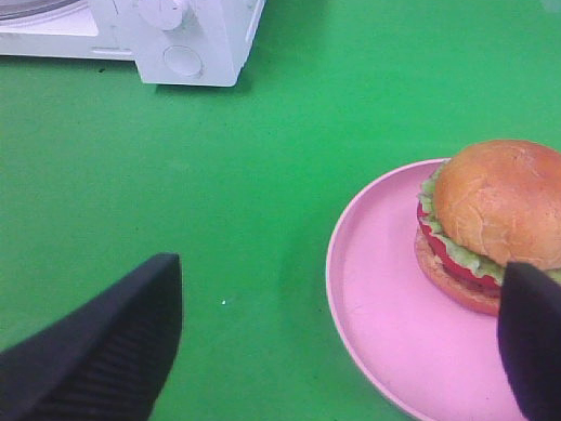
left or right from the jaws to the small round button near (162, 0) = left
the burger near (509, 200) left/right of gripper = right
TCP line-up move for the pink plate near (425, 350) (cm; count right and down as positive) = (5.8, 18.9)
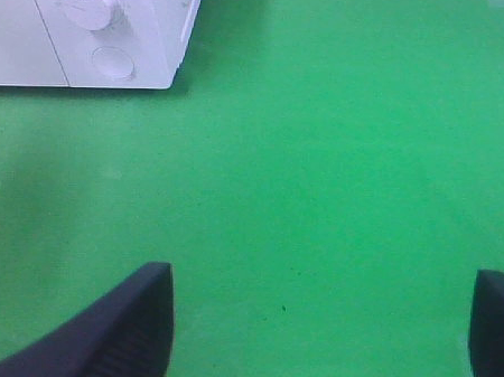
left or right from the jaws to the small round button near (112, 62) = left
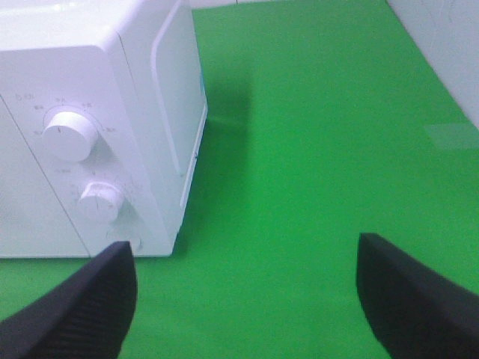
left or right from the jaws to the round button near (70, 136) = left
